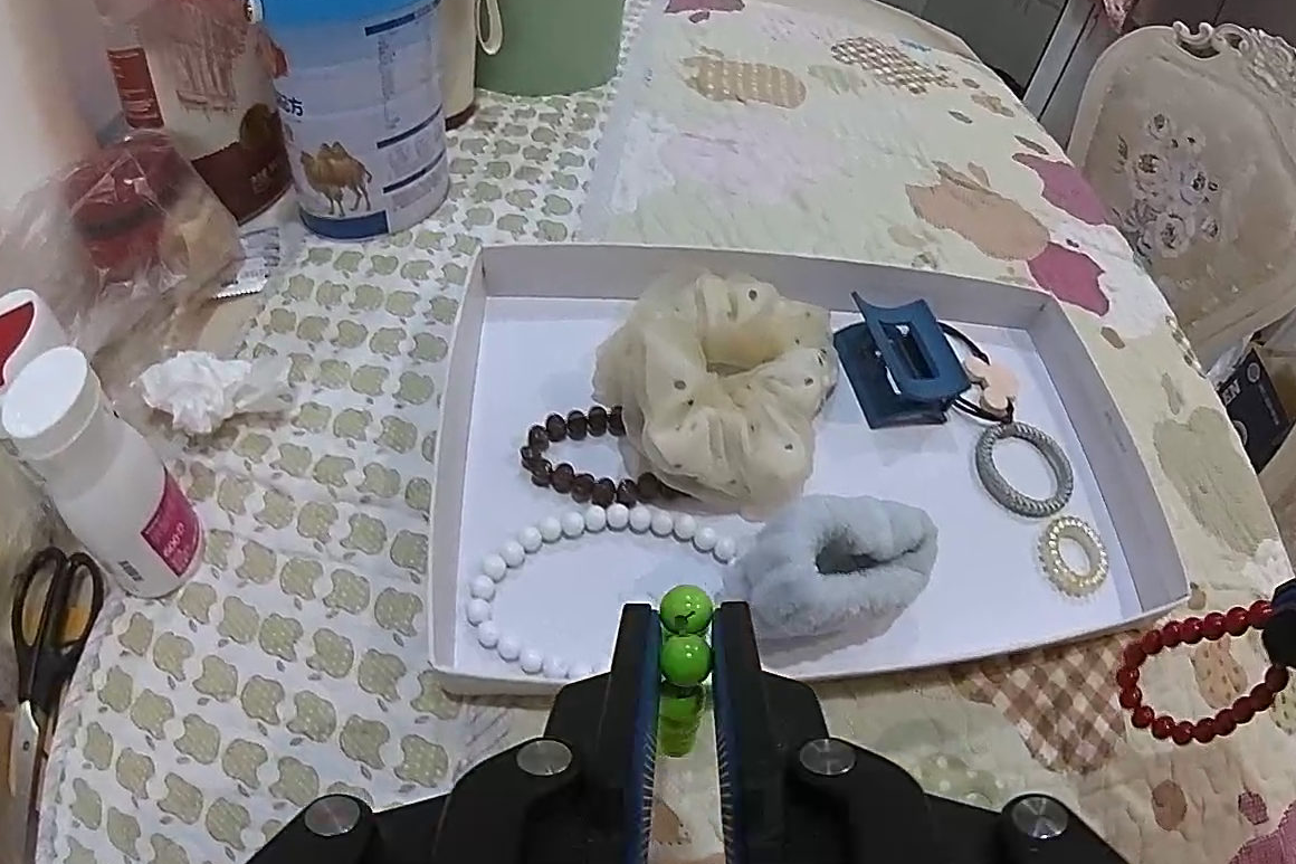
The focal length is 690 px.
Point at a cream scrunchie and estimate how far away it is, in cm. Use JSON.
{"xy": [712, 378], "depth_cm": 28.2}
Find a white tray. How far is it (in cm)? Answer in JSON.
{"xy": [455, 411], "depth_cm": 27.4}
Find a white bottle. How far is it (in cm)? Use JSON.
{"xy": [108, 467], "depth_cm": 17.7}
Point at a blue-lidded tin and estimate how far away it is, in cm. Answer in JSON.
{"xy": [354, 76], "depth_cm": 27.6}
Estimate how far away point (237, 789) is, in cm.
18.9
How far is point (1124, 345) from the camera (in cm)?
42.1
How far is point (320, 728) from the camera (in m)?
0.211
